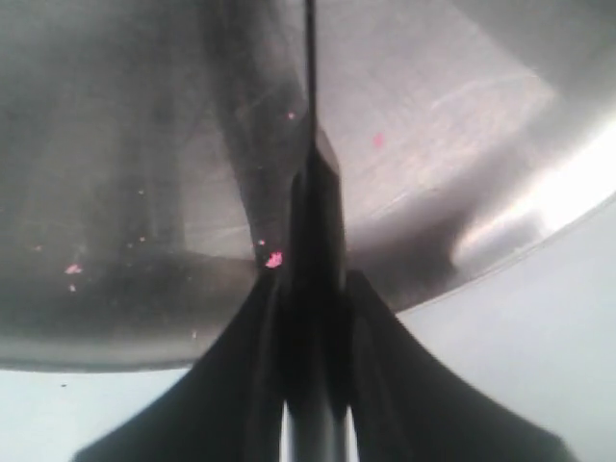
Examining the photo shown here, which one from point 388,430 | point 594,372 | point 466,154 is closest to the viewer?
point 388,430

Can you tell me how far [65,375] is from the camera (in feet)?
0.434

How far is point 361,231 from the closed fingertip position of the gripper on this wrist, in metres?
0.031

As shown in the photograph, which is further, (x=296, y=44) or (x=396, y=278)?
(x=396, y=278)

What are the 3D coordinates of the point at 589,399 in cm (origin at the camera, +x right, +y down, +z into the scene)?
(12.0, 8.1, 20.3)

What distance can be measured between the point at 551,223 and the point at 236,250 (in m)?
0.086

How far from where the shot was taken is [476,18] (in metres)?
0.096

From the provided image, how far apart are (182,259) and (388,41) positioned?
7.0cm

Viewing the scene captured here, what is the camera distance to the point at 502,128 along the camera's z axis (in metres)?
0.113

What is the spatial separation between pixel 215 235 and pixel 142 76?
0.041 metres

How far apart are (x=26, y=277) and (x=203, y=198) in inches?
1.80

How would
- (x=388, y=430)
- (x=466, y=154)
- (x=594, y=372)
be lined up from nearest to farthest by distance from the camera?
(x=388, y=430)
(x=466, y=154)
(x=594, y=372)

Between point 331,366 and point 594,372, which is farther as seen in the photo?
point 594,372

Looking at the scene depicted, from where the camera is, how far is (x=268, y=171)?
108mm

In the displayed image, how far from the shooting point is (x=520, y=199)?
0.412 ft

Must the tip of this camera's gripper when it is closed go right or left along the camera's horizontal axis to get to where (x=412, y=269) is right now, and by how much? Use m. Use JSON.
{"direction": "right", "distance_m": 0.028}

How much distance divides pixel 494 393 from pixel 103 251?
155 millimetres

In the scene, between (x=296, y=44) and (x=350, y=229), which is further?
(x=350, y=229)

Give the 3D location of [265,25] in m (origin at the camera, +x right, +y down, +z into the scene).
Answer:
(-0.008, -0.034, 0.089)

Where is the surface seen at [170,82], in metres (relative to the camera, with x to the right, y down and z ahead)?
(-0.026, -0.025, 0.093)

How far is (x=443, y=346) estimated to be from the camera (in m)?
0.165

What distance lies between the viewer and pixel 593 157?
12.1cm

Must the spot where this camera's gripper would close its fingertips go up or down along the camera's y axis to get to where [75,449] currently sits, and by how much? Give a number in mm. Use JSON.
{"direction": "down", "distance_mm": 43}

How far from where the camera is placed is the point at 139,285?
0.392 feet

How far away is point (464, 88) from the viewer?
0.344 feet

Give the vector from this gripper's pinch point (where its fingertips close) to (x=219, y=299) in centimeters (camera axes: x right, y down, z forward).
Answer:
(-2.5, -0.9, 0.7)

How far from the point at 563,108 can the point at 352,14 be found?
0.057 meters
